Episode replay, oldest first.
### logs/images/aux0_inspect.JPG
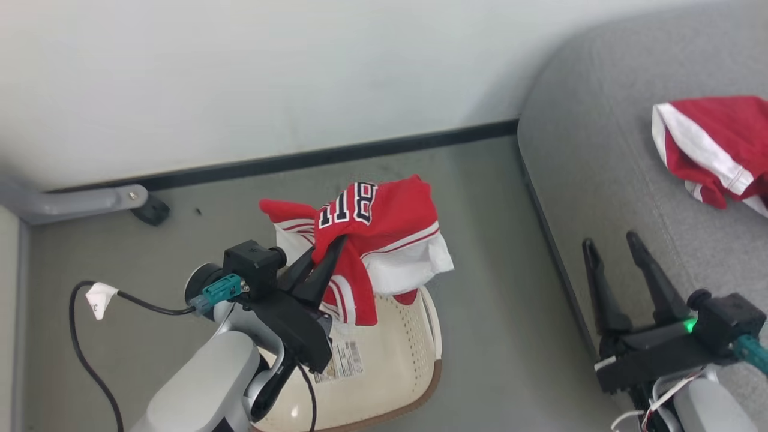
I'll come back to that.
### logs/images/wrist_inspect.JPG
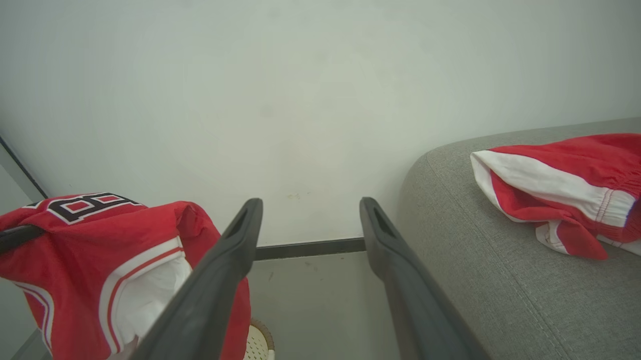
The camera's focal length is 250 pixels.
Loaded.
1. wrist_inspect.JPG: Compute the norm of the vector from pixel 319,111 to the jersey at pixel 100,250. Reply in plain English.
A straight line from pixel 319,111 to the jersey at pixel 100,250 would be 40.8 centimetres long.
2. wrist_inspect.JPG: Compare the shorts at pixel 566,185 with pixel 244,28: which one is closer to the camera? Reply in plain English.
In the depth comparison of the shorts at pixel 566,185 and pixel 244,28, the closer one is the shorts at pixel 566,185.
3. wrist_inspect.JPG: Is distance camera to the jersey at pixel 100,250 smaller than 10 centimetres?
nope
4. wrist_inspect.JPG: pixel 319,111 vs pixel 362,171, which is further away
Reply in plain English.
Of pixel 319,111 and pixel 362,171, the one farther from the camera is pixel 362,171.
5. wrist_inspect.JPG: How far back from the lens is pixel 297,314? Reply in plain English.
Pixel 297,314 is at a depth of 58.5 centimetres.
